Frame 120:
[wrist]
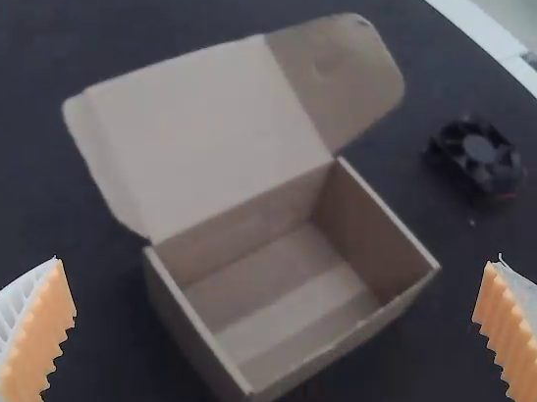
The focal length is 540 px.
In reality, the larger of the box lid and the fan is the box lid.
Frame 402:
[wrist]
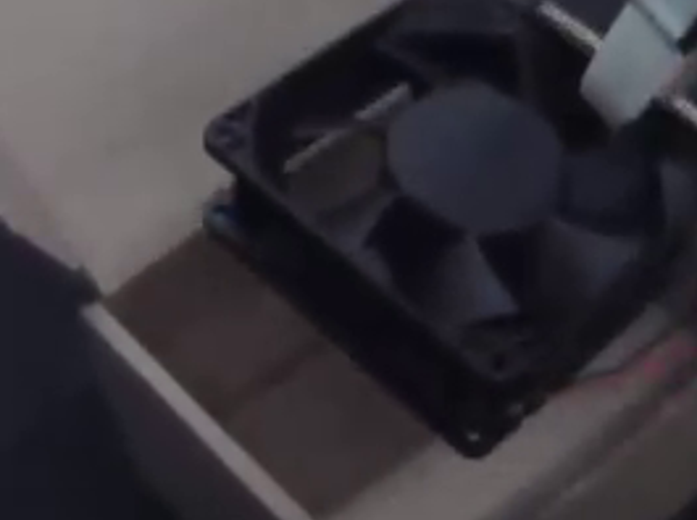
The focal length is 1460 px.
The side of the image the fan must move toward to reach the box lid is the left.
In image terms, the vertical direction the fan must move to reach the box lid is up.
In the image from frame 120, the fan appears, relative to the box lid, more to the right.
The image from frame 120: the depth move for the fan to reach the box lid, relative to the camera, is closer
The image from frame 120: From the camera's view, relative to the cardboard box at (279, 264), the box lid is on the left.
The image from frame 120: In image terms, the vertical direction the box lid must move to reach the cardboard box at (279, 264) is down.
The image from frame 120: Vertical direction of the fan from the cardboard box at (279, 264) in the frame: up
